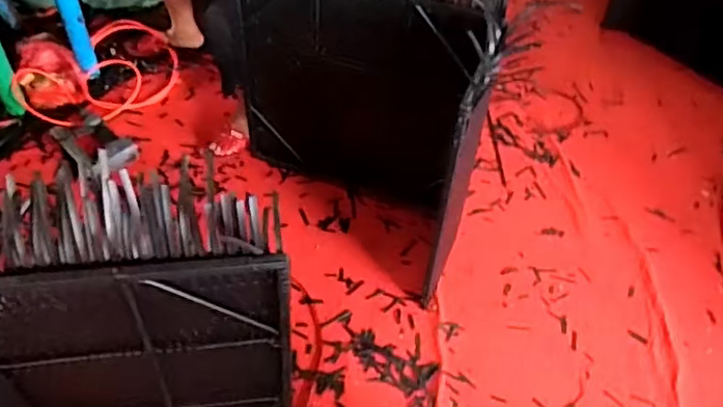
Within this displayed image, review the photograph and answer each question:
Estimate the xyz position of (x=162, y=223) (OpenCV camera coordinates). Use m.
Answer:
(-0.245, 0.025, 0.769)

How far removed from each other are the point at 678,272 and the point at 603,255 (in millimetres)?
189

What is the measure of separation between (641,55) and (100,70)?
1.832 metres

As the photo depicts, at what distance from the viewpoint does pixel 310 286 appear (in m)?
1.508

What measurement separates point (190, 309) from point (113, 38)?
1.474 m

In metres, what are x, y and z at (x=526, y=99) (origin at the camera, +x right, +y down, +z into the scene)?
(0.528, -0.334, 2.022)

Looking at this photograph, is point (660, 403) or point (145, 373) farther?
point (660, 403)

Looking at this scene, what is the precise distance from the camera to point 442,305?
1482 millimetres

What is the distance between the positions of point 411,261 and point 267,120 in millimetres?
534

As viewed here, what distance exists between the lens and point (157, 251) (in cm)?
78.7

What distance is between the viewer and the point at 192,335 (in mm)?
922

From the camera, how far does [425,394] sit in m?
1.338

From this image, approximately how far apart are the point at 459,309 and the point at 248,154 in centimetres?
73.9

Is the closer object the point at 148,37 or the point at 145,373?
the point at 145,373

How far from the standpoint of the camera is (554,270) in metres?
1.568

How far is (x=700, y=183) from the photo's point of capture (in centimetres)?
179.9

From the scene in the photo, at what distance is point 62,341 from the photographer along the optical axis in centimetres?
91.3

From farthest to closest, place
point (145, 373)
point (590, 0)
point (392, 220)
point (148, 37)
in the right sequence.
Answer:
1. point (590, 0)
2. point (148, 37)
3. point (392, 220)
4. point (145, 373)

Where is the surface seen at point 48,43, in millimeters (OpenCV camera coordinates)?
(-952, -486, 1889)

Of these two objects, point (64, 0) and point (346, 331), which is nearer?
point (346, 331)

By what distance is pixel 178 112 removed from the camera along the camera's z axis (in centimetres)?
191.4

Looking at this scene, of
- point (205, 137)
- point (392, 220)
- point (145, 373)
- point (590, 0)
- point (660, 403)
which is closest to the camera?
point (145, 373)

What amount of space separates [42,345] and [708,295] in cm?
145.0
